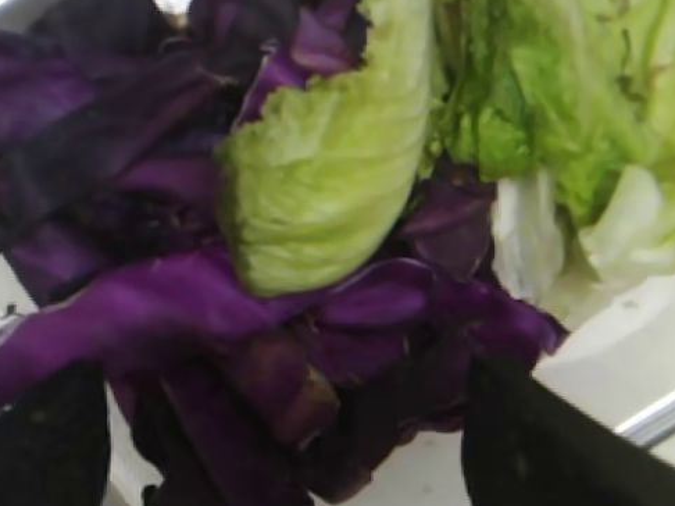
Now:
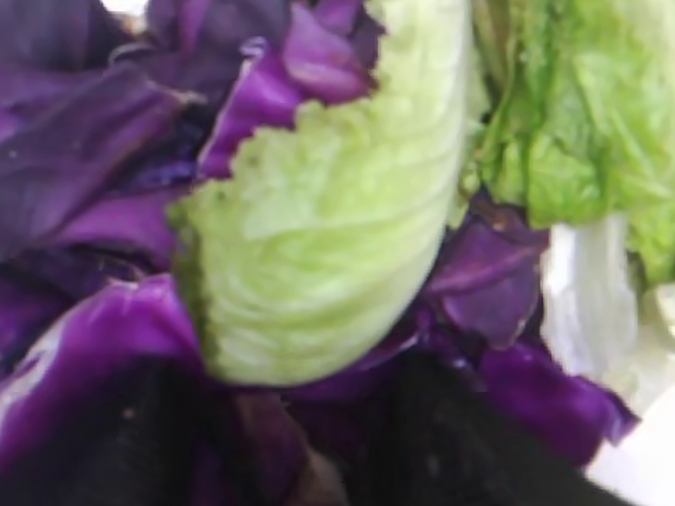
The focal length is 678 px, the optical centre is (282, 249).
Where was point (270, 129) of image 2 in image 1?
[286, 88]
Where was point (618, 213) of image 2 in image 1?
[545, 168]
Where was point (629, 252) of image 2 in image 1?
[558, 203]
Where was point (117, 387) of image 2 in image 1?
moved
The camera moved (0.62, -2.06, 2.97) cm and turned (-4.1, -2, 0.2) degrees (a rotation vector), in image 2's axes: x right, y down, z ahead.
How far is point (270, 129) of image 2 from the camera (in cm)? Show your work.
In image 1: (286, 88)
Lens distortion: small
Corrected for the turn = (286, 88) rotated by (4.1, 2, -0.2) degrees = (309, 36)
Disparity in y = 36 - 129 = -93 px
Pixels from centre = 36 - 249 = -213 px
Depth = (focal length * move down - pixels from centre * move ahead) / disparity = (678 * (-2.06) - (-213) * 2.97) / (-93) = (-1396.68 - (-632.61)) / (-93) = -764.07 / (-93) = 8.2 cm
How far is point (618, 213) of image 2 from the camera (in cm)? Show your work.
In image 1: (545, 168)
Lens distortion: small
Corrected for the turn = (545, 168) rotated by (4.1, 2, -0.2) degrees = (575, 116)
Disparity in y = 116 - 213 = -97 px
Pixels from centre = 116 - 249 = -133 px
Depth = (focal length * move down - pixels from centre * move ahead) / disparity = (678 * (-2.06) - (-133) * 2.97) / (-97) = (-1396.68 - (-395.01)) / (-97) = -1001.67 / (-97) = 10.3 cm
